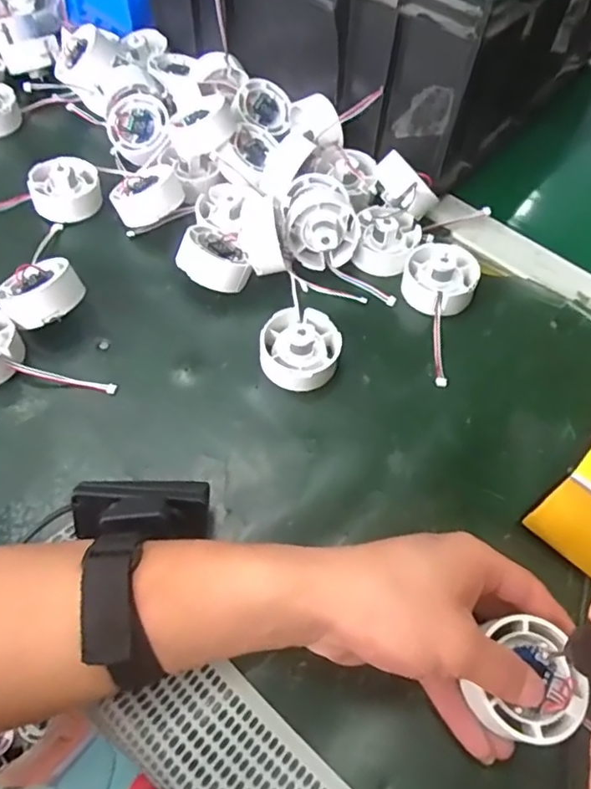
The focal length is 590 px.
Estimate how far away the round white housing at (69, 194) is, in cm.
48.7
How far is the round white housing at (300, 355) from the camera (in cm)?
40.9
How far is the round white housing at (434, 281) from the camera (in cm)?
44.5
